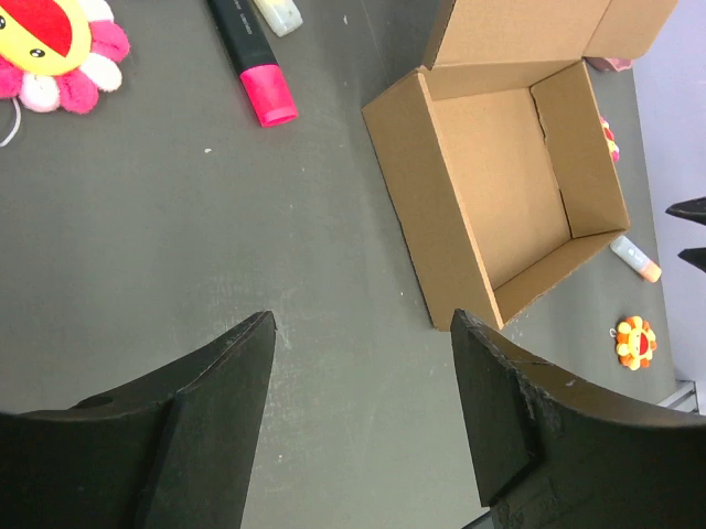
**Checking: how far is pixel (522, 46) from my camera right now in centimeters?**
about 33.9 cm

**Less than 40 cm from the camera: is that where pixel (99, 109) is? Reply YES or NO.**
YES

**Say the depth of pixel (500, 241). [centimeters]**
about 41.0 cm

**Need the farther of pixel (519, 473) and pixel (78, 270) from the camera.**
pixel (78, 270)

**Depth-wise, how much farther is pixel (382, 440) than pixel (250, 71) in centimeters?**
about 4.9 cm

